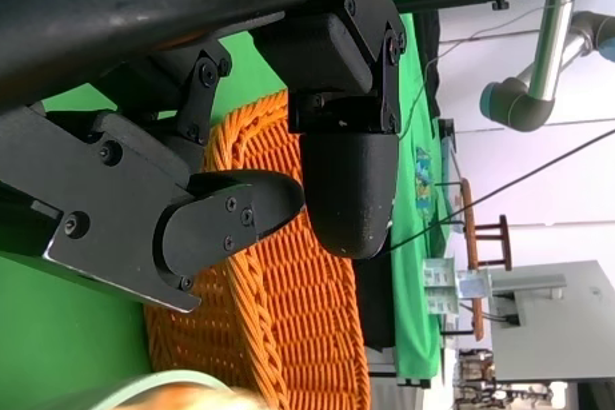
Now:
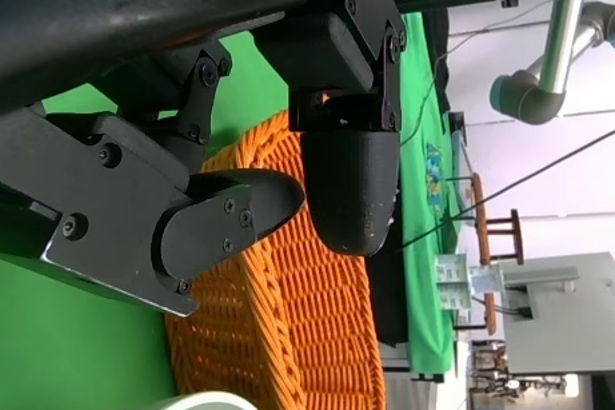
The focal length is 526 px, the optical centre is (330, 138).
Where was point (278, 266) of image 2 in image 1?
[262, 259]
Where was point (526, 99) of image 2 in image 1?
[515, 106]
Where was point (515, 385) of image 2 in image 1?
[502, 395]
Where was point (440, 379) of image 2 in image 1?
[427, 385]
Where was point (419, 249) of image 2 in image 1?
[407, 251]
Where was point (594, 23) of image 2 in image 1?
[583, 32]
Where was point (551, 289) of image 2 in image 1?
[539, 296]
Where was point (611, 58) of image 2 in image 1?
[600, 67]
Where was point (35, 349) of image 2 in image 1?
[4, 331]
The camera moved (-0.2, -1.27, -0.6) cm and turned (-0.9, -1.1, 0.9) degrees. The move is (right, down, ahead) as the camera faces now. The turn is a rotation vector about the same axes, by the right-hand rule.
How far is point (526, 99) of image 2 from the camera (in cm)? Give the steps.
Same point in image 1: (515, 106)
Lens distortion: small
With the camera's turn undone = (515, 106) rotated by (0.9, 1.1, -0.9) degrees = (526, 94)
Shift in y = 94 - 99 = -5 px, too small to triangulate
Depth by eye ≈ 144.4 cm
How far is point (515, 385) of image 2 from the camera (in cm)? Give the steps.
Same point in image 1: (502, 395)
Lens distortion: small
With the camera's turn undone = (502, 395) rotated by (0.9, 1.1, -0.9) degrees = (516, 384)
Shift in x = 516 - 515 = 1 px, too small to triangulate
Depth by eye ≈ 440.4 cm
